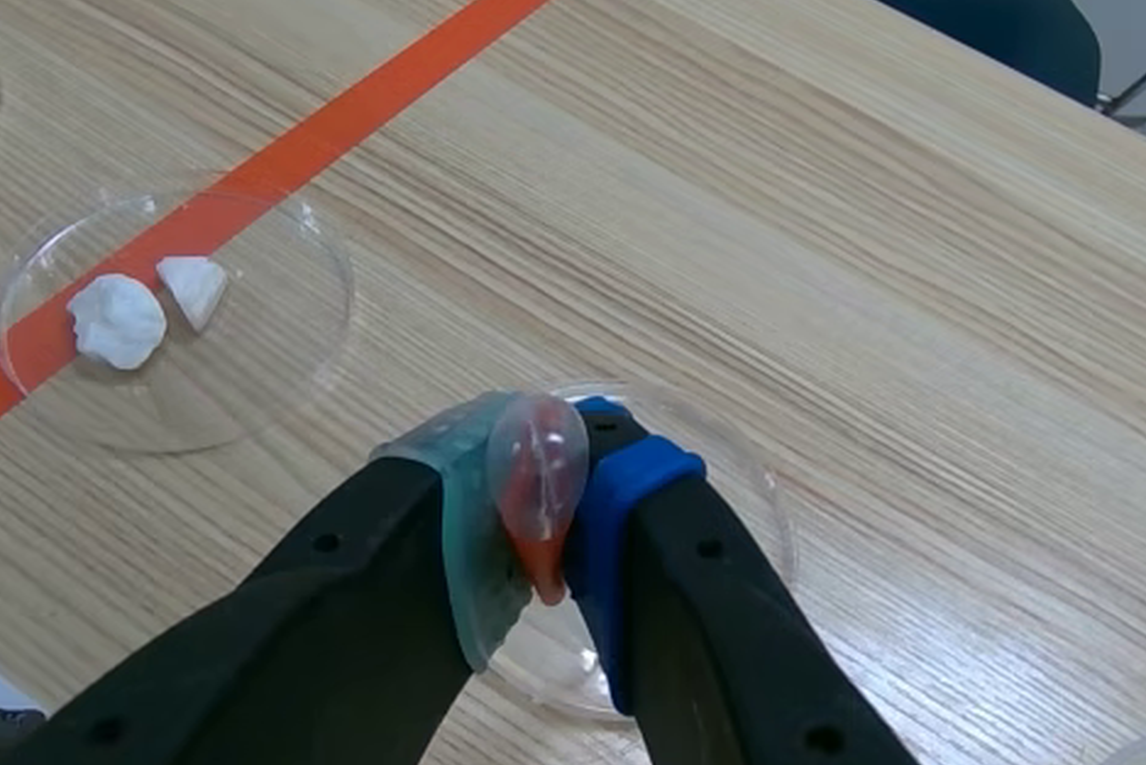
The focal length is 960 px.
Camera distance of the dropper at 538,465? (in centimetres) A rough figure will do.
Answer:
Depth: 11 cm.
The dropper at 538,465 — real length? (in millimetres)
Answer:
I make the dropper at 538,465 about 24 mm.
